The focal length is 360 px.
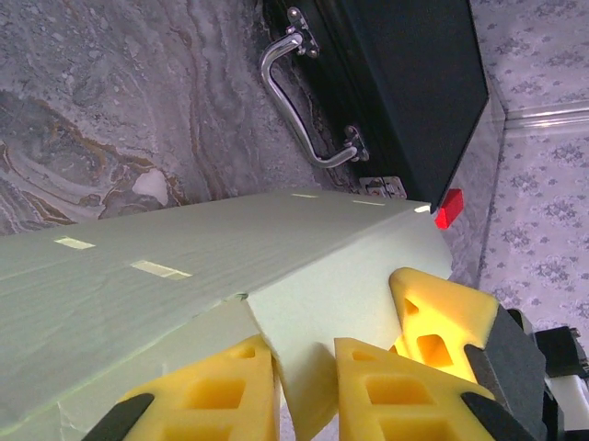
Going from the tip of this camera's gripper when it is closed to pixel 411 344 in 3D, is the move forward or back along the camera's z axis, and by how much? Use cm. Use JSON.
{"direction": "forward", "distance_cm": 3.2}

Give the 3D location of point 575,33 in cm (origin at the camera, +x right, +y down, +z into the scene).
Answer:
(41.4, -28.1, 53.6)

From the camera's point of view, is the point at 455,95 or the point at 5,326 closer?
the point at 5,326

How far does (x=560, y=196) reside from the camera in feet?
2.192

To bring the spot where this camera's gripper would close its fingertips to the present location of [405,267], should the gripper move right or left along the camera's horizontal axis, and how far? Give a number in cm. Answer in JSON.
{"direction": "right", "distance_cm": 4.1}

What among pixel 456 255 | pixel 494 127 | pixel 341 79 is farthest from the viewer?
pixel 494 127

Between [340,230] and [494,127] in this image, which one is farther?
[494,127]

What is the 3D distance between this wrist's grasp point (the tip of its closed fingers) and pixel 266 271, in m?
0.025

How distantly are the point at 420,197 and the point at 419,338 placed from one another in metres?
0.212

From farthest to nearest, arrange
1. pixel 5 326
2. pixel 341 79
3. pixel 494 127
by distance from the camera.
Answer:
pixel 494 127, pixel 341 79, pixel 5 326

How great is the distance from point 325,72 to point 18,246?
0.702ft

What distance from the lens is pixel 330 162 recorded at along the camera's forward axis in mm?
293

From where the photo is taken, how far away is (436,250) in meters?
0.178

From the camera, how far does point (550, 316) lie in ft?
2.020

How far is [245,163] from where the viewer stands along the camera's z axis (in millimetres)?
253

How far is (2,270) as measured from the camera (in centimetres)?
11.7

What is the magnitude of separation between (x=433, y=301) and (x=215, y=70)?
19.3 centimetres

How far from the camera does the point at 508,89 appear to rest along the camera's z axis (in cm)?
68.4

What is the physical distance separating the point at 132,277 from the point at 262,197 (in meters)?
0.132

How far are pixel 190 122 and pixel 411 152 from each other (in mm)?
174

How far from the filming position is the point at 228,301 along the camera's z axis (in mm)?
91

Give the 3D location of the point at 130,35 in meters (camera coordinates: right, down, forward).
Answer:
(-0.091, -0.100, 0.192)

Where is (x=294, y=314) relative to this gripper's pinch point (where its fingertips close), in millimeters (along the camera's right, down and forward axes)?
(-2, -11, 0)

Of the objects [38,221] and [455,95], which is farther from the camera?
[455,95]

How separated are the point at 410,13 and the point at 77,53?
0.767 feet

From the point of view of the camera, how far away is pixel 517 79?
0.655 metres

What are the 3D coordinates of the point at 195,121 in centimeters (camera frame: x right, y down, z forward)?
(-6.4, -6.2, 22.3)
